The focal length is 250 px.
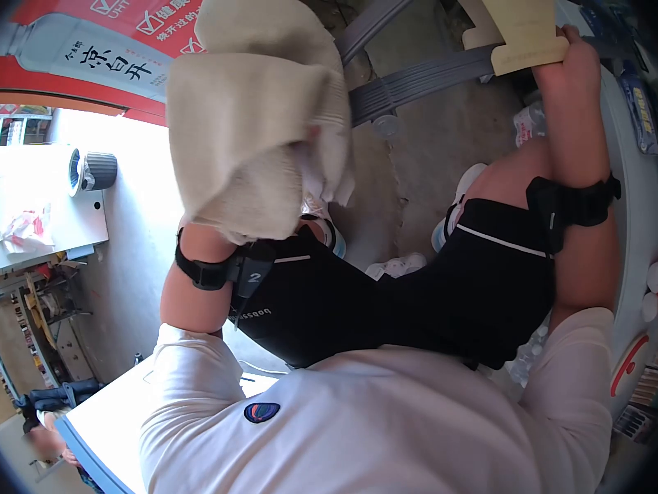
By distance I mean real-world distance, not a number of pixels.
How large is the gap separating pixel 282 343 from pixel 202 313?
0.476 feet

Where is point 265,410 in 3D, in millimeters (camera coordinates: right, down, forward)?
(-61, 160, 203)

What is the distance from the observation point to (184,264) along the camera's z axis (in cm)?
22.5

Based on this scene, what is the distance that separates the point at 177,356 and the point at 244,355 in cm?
78.2

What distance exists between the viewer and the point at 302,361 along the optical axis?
0.384m

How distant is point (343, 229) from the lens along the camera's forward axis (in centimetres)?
76.1

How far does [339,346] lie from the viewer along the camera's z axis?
0.355 meters

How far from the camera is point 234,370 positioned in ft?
0.982

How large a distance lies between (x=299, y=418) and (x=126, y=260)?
4.057 feet

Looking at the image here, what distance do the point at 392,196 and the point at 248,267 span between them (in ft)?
1.878

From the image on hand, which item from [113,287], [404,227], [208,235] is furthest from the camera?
[113,287]

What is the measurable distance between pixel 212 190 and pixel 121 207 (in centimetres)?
121.2

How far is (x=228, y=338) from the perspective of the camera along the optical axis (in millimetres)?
950

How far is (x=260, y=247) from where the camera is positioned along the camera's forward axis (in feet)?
0.851

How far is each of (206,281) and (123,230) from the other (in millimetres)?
1108

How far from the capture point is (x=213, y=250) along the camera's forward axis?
0.720 ft

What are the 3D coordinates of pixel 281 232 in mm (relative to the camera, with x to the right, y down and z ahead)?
(-37, -11, 194)

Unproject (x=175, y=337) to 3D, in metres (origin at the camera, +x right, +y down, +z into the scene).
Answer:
(-0.191, 0.114, 0.258)

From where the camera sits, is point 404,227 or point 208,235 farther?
point 404,227

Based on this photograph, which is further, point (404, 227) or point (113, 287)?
point (113, 287)

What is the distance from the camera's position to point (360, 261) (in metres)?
0.770

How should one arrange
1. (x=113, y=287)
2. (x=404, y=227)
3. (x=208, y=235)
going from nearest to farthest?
1. (x=208, y=235)
2. (x=404, y=227)
3. (x=113, y=287)
